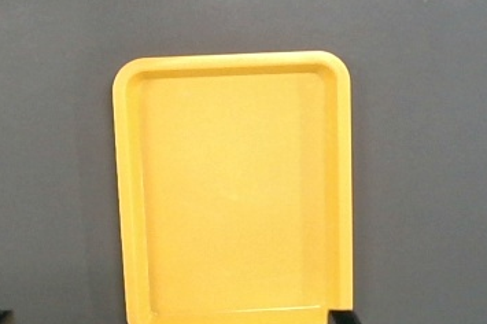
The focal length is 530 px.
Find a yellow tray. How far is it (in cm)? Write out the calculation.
Pixel: (233, 143)
Edges: (120, 202), (350, 192)
Size in the image = sqrt((350 - 120)**2 + (202 - 192)**2) = 230 px
Physical size ~ 26.4 cm
Depth = focal length * physical size / size in the image = 530 * 26.4 / 230 = 60.8 cm
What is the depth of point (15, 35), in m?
0.612
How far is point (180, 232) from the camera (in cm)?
63.7
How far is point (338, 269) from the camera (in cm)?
62.2
